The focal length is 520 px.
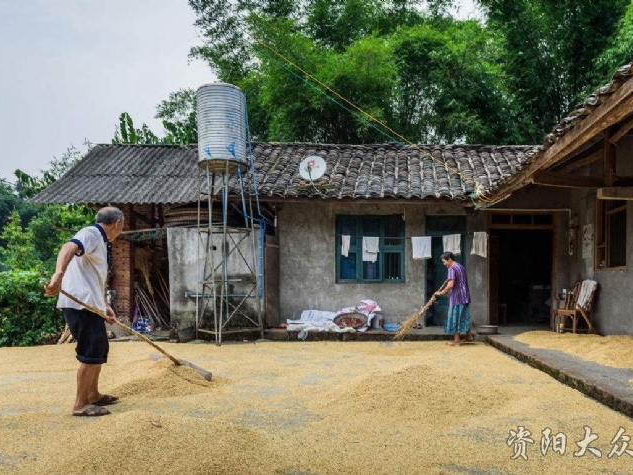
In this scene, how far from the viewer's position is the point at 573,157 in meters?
8.30

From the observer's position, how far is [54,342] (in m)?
9.94

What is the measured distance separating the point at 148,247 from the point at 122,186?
141cm

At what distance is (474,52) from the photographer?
1645cm

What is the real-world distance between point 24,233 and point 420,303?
22.3m

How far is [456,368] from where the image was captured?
6182 millimetres

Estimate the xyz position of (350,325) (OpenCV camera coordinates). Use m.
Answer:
(0.64, 1.65, 9.71)

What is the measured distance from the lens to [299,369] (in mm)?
6293

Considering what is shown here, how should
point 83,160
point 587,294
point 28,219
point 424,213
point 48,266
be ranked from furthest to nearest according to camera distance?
point 28,219, point 48,266, point 83,160, point 424,213, point 587,294

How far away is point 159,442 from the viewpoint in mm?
3056

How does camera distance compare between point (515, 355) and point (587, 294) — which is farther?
point (587, 294)

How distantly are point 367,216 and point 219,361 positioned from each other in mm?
4668

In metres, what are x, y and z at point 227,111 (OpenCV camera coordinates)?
(-1.56, -2.21, 9.06)

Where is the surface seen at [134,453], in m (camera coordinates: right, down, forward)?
(-1.04, 1.23, 2.94)

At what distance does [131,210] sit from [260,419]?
813cm

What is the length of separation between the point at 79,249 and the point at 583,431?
3923 mm

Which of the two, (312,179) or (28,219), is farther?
(28,219)

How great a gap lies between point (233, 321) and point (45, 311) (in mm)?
3647

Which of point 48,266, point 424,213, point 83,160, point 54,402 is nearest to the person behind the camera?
point 54,402

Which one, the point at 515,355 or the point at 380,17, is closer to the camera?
the point at 515,355

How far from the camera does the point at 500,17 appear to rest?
1732 cm

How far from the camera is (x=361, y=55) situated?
15873 millimetres

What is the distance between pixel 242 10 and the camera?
20.4 meters
